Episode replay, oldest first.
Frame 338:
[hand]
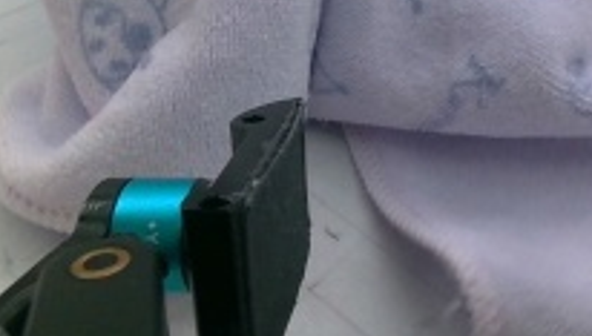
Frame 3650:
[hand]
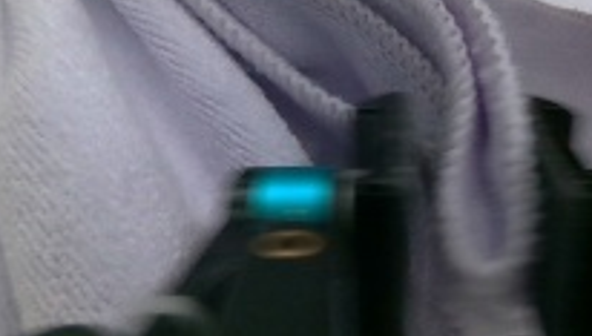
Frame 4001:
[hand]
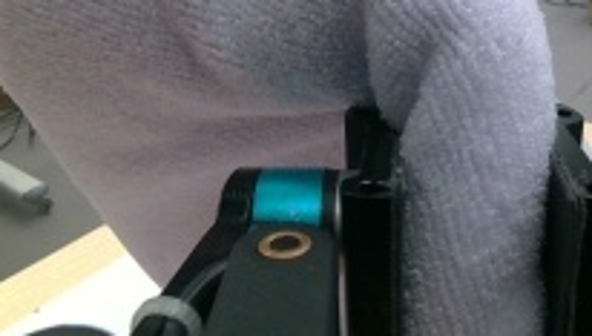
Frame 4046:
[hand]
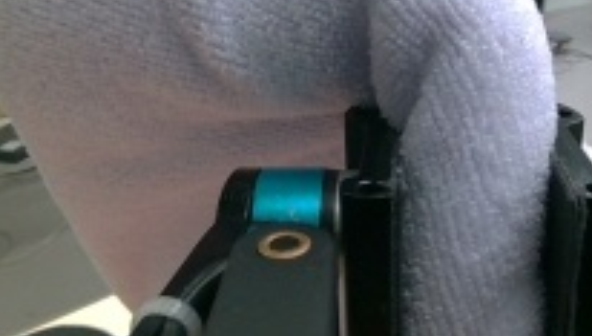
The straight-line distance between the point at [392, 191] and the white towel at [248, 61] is 3.1 centimetres.
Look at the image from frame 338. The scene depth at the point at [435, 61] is 14.8 centimetres.
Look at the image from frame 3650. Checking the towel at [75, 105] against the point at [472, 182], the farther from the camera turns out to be the towel at [75, 105].
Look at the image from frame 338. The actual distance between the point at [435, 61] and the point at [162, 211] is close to 8.9 centimetres.
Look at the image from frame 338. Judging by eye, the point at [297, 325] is 13.4 centimetres from the camera.
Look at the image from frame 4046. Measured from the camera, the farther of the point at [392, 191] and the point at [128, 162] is the point at [128, 162].
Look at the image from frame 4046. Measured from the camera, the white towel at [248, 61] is 9.3 centimetres away.
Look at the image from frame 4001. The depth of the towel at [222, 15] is 9.0 centimetres.
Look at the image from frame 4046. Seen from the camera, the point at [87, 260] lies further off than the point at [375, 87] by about 162.2 centimetres.
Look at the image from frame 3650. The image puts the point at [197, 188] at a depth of 12.6 centimetres.
